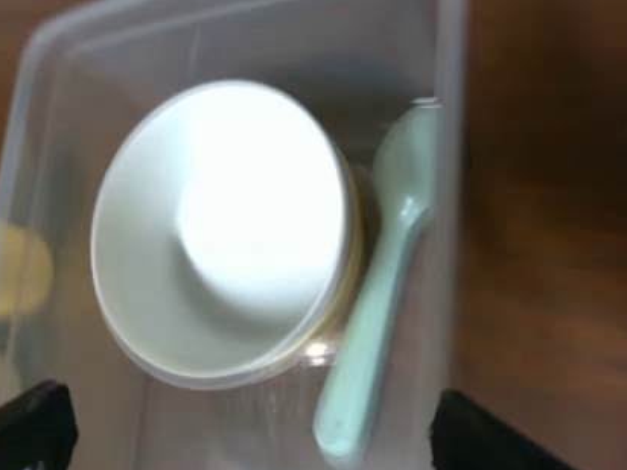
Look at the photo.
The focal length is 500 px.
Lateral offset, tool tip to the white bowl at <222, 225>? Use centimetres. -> Left: 1.2 centimetres
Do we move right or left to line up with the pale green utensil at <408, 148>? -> Right
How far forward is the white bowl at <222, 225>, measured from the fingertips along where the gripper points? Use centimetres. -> About 14.0 centimetres
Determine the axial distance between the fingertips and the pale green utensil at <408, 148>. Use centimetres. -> About 14.9 centimetres
